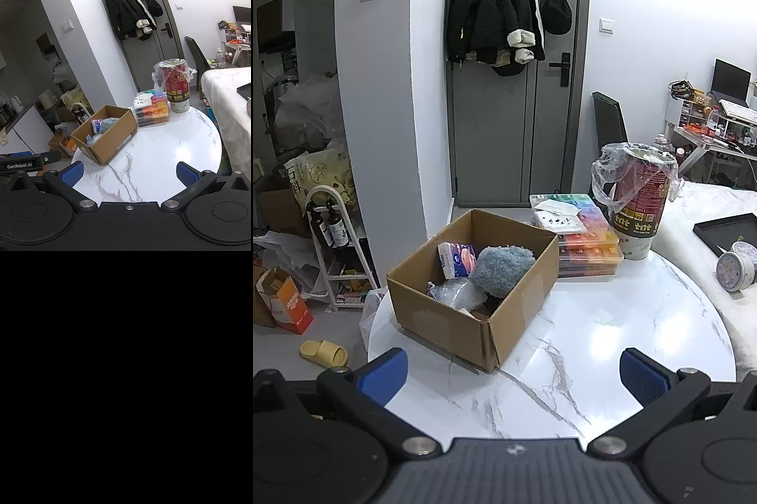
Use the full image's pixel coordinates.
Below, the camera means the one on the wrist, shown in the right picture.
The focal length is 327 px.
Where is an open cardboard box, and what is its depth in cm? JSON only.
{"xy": [449, 322], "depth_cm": 36.0}
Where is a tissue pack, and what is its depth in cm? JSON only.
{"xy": [456, 259], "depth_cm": 45.8}
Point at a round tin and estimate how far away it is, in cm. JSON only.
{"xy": [735, 270], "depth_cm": 88.2}
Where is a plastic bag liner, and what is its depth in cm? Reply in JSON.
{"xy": [609, 172], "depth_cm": 52.6}
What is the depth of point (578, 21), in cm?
139.3
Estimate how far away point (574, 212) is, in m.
0.591
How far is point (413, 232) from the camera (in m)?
1.183
